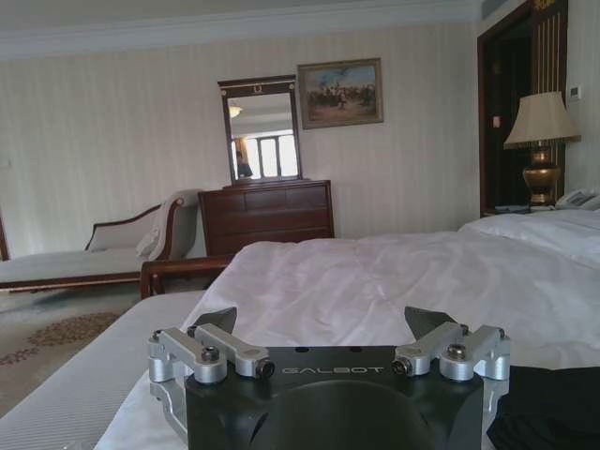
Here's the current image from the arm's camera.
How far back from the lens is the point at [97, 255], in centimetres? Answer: It's 334.9 centimetres away.
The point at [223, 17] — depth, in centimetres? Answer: Its depth is about 345.4 centimetres.
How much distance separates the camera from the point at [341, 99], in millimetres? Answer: The depth is 3603 millimetres.
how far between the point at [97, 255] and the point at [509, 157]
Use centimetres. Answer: I'd say 398.2 centimetres.
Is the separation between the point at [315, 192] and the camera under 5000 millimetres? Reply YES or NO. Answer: YES
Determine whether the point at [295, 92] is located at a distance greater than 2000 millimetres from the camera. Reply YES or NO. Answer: YES
